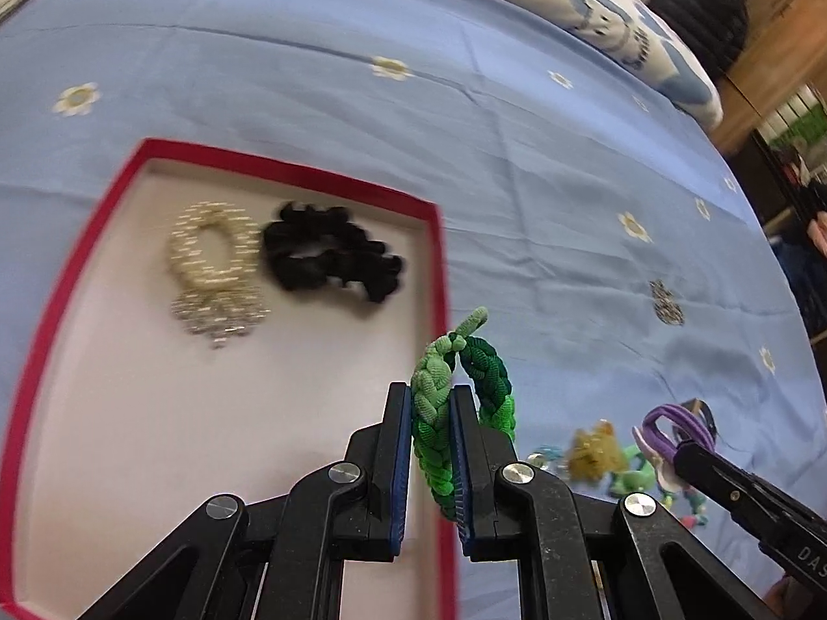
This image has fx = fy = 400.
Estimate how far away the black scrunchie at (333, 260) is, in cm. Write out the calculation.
Real size ≈ 8.7 cm
Edge pixels: (260, 241), (403, 261)
Apparent size = sqrt((403 - 260)^2 + (261 - 241)^2) = 144 px
Distance = focal length * real size / apparent size = 400 * 8.7 / 144 = 24.2 cm
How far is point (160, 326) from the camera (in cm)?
18.0
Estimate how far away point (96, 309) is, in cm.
16.5
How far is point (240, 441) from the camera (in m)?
0.171
